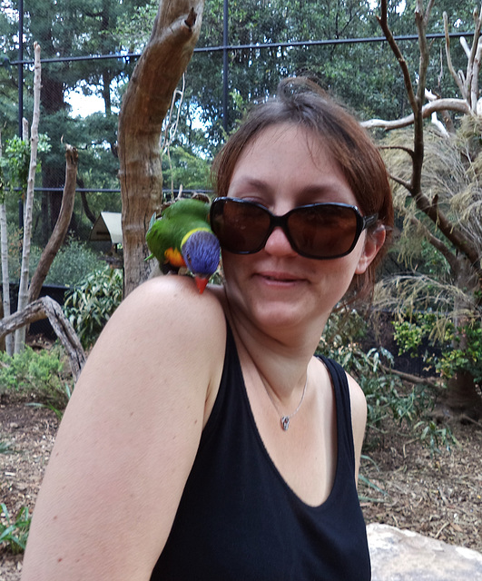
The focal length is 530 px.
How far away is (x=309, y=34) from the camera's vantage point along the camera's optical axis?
5.76m

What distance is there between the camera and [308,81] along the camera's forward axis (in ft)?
2.95

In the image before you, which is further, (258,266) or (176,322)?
(258,266)

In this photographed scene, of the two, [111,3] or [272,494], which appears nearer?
[272,494]

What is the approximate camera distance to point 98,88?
19.7ft

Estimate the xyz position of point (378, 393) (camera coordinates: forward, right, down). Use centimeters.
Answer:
(297, 78, 58)

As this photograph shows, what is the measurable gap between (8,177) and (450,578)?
12.3 feet

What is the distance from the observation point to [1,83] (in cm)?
645

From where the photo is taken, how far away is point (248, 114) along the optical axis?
83cm

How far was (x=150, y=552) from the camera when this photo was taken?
0.50m

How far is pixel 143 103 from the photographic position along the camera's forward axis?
4.88 ft

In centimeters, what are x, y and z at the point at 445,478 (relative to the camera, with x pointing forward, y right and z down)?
(251, 98, 90)

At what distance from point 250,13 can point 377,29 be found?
1402mm

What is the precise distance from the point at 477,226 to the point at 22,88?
507 centimetres

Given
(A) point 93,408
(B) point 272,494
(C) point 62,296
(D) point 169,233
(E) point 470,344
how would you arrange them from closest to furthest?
1. (A) point 93,408
2. (B) point 272,494
3. (D) point 169,233
4. (E) point 470,344
5. (C) point 62,296

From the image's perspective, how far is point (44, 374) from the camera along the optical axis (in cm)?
329

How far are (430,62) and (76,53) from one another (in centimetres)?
400

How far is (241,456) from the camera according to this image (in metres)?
0.59

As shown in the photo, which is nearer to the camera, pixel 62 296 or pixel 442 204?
pixel 442 204

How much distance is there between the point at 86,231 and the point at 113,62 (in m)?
1.92

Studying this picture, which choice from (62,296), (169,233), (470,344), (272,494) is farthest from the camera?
(62,296)

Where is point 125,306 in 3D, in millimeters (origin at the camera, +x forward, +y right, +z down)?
(583, -128, 18)

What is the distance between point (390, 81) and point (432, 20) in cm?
108
